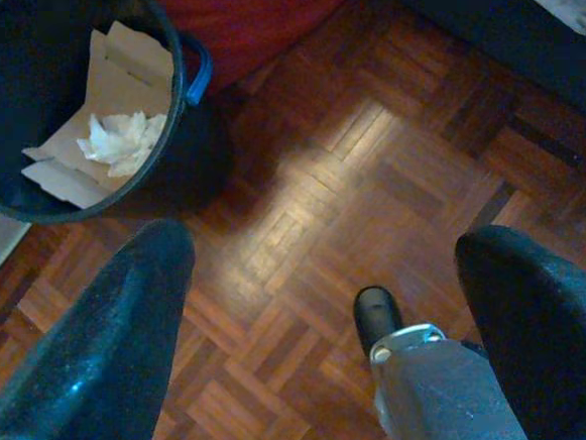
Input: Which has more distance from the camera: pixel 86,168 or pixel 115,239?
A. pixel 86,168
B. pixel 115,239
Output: B
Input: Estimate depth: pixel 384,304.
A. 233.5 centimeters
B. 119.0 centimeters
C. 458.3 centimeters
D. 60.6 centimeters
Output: D
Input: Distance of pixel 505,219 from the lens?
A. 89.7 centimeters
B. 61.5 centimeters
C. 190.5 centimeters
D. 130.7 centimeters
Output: B
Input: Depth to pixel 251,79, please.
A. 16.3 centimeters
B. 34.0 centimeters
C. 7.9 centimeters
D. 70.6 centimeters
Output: D
